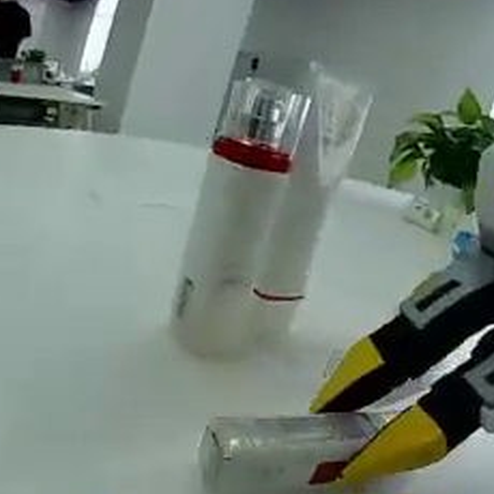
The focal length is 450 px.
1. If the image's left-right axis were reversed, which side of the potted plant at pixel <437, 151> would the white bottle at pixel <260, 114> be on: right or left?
right
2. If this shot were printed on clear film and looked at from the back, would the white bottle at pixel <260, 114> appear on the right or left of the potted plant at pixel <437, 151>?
right
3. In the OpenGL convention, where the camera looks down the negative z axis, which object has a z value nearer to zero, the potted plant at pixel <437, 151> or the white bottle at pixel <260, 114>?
the white bottle
